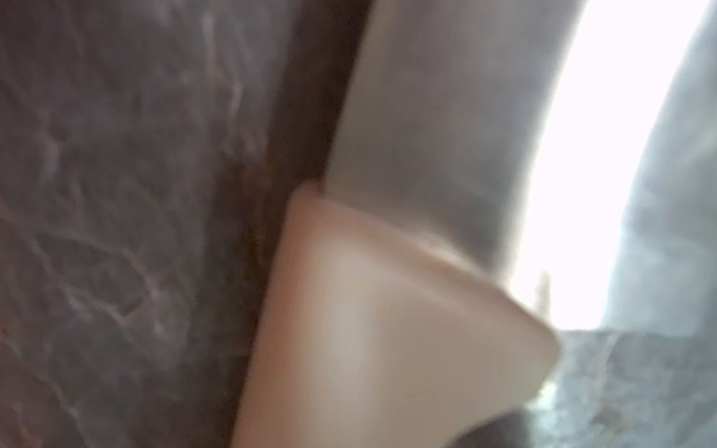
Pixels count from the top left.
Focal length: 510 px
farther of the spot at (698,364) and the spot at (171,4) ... the spot at (698,364)
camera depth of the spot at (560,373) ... 3.1 in
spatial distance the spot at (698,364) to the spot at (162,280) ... 3.2 in
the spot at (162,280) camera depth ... 2.5 in
